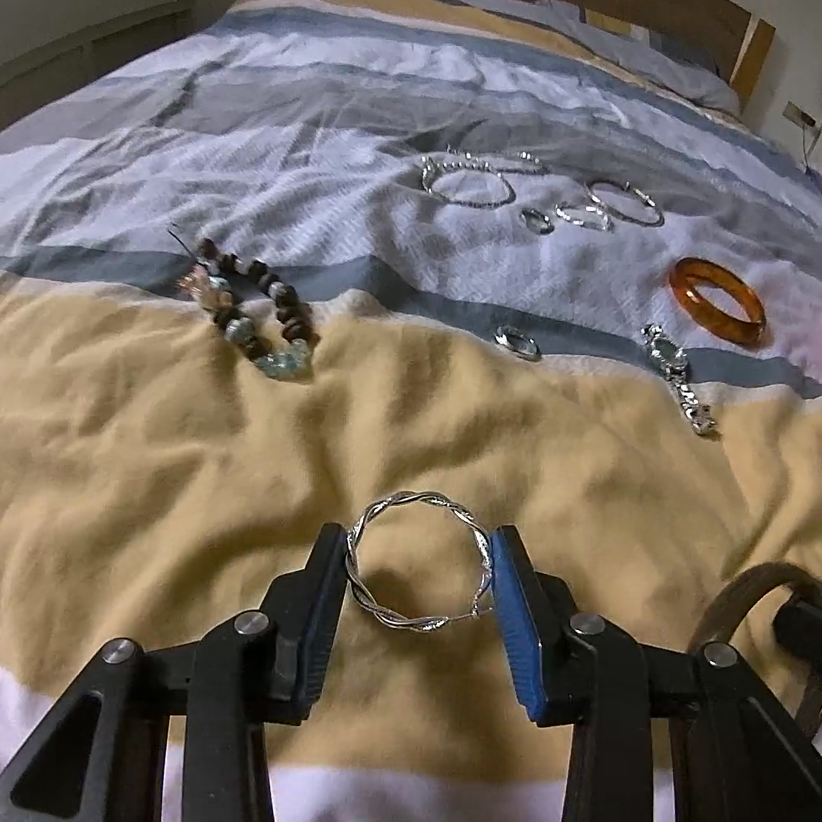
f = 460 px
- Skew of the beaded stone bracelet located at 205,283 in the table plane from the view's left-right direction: 45 degrees
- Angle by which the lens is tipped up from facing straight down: 35 degrees
